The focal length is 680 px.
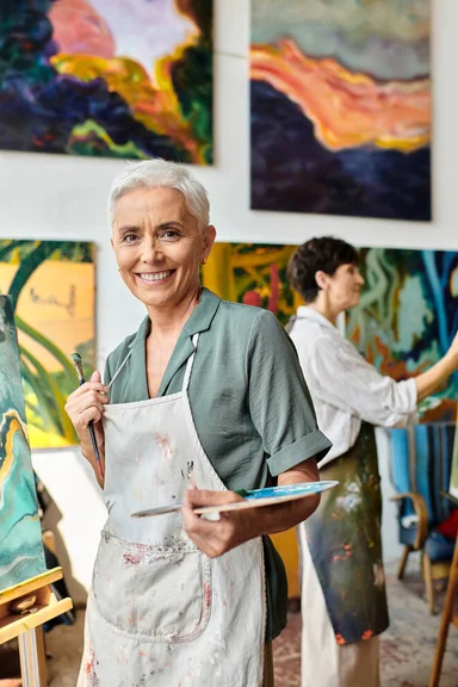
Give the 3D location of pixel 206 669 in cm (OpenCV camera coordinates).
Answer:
(-4, 55, 114)

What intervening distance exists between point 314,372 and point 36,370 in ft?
4.57

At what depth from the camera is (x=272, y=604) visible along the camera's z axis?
3.94 feet

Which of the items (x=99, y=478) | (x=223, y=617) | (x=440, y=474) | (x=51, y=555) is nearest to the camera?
(x=223, y=617)

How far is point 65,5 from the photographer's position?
118 inches

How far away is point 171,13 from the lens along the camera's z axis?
3.14 metres

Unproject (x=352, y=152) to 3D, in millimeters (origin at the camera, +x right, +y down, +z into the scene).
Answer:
(633, -982, 3455)

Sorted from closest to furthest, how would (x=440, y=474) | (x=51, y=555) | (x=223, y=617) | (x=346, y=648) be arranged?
1. (x=223, y=617)
2. (x=346, y=648)
3. (x=51, y=555)
4. (x=440, y=474)

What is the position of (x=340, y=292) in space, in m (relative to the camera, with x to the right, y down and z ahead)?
(0.40, -0.18, 2.41)

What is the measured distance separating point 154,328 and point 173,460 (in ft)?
0.89

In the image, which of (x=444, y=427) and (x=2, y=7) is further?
(x=444, y=427)

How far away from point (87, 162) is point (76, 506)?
160 centimetres

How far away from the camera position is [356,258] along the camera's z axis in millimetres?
2464

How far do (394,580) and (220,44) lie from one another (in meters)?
2.85

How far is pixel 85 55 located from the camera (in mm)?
3031

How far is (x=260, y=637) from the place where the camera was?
45.8 inches

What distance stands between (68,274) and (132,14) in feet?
4.05

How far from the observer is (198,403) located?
1156mm

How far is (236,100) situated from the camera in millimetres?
3265

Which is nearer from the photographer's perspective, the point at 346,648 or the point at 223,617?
the point at 223,617

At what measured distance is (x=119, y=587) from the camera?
1199mm

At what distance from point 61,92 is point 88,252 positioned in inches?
28.2

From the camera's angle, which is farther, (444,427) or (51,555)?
(444,427)
